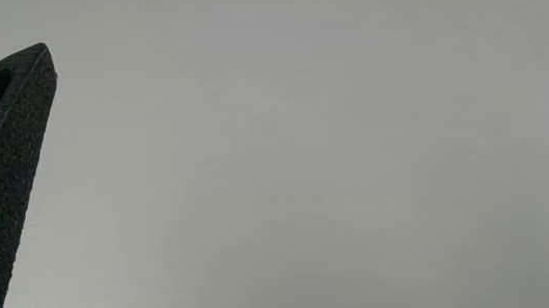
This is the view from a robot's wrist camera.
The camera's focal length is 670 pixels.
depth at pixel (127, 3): 366 millimetres
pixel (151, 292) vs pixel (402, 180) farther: pixel (402, 180)
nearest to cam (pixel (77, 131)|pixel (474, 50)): pixel (77, 131)
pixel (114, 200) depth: 274 millimetres
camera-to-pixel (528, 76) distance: 332 millimetres
